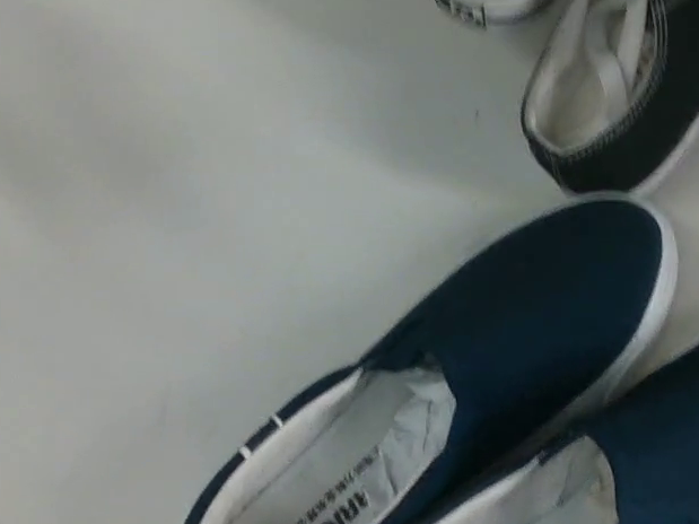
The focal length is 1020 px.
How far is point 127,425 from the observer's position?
0.511 metres

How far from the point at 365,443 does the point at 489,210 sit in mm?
164

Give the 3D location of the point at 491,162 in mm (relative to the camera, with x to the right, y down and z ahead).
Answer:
(75, -53, 540)

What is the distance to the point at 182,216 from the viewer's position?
56.7cm

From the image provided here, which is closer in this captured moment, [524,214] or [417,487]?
[417,487]

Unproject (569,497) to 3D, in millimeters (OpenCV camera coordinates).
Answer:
(83, 89, 377)

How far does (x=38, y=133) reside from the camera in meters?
0.614

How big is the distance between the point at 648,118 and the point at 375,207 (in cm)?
15.5

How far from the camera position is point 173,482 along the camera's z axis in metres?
0.491

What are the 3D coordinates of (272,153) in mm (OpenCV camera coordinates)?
(-41, -60, 574)

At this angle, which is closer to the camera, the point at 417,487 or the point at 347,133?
the point at 417,487

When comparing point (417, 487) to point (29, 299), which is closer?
point (417, 487)

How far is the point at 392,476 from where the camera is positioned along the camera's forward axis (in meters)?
0.405

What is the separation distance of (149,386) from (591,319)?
0.226m

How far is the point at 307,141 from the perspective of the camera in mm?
571

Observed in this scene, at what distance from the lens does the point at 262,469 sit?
413mm

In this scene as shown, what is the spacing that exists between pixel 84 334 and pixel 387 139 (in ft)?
0.615

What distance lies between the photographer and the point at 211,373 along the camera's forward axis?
1.694 feet

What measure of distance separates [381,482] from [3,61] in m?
0.384

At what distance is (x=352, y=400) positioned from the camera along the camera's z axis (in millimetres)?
426

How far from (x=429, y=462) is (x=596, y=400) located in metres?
0.083
